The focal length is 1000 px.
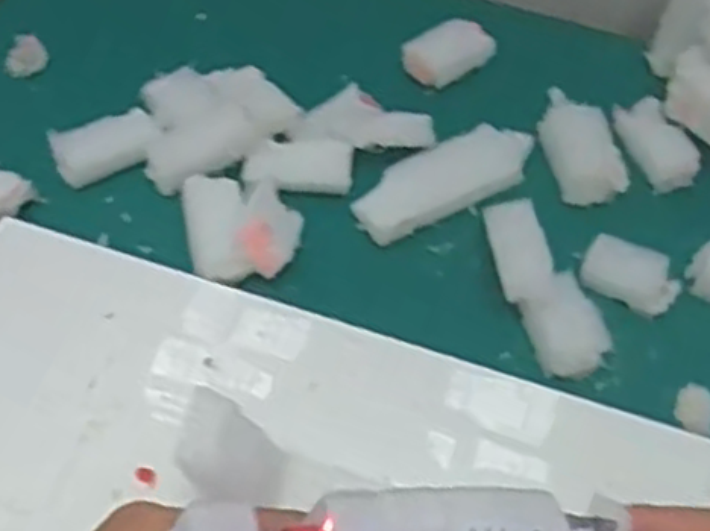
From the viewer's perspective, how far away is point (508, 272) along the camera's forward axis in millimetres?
472

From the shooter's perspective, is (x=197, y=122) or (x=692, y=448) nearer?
(x=692, y=448)

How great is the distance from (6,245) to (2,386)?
77mm

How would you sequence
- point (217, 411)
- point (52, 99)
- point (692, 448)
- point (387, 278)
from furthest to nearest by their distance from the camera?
point (52, 99) > point (387, 278) > point (692, 448) > point (217, 411)

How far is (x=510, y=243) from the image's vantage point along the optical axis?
480 mm

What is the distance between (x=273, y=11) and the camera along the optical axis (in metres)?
0.613

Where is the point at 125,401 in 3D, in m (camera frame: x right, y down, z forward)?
(-0.100, 0.059, 0.440)

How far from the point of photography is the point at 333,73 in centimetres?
58.1

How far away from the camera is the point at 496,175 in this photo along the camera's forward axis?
533 mm

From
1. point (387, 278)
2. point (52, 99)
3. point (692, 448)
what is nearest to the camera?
point (692, 448)

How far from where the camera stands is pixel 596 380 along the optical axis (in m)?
0.473

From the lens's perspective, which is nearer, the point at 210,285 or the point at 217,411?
the point at 217,411

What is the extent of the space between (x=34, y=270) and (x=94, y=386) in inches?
2.76

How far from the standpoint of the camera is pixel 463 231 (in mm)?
515

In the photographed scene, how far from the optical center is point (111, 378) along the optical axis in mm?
447

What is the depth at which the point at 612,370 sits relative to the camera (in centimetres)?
47.7

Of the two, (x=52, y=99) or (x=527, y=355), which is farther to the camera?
(x=52, y=99)

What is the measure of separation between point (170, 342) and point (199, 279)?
3.5 cm

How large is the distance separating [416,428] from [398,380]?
25 millimetres

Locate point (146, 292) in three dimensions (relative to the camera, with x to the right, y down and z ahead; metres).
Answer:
(-0.097, 0.012, 0.471)

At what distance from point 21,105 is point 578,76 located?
1.041ft

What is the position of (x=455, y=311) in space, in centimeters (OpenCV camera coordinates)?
(5.0, 2.3, 49.3)
